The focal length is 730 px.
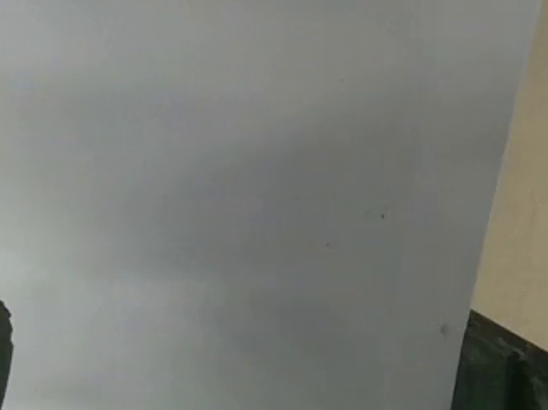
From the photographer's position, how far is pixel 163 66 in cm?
23.4

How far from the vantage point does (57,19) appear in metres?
0.213

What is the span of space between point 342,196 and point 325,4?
0.071 meters

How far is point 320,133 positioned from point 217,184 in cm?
4.5

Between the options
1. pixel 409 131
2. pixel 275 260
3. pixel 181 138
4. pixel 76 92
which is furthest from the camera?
pixel 409 131

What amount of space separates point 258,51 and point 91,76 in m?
0.059

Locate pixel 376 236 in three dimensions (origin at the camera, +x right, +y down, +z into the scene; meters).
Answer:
(0.040, 0.013, 0.294)

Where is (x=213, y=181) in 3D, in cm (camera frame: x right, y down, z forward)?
(-2.1, -0.8, 25.1)

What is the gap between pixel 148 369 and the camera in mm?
252

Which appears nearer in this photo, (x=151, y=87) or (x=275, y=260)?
(x=151, y=87)

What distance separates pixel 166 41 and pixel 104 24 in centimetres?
2.1

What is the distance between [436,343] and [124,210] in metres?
0.160

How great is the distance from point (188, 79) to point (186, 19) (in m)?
0.019

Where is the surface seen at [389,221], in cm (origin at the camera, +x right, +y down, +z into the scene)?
(4.6, 0.7, 29.6)

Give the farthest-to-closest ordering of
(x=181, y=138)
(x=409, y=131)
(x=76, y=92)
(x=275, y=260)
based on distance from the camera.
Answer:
(x=409, y=131) → (x=275, y=260) → (x=181, y=138) → (x=76, y=92)

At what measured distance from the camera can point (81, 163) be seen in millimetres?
225

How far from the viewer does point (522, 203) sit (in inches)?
13.29

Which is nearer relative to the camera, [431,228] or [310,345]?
[310,345]

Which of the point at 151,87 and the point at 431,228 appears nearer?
the point at 151,87

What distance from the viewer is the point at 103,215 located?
0.763 feet

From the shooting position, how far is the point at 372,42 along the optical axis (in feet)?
0.899

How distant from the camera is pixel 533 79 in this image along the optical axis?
0.325 metres

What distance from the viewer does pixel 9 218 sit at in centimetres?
21.7
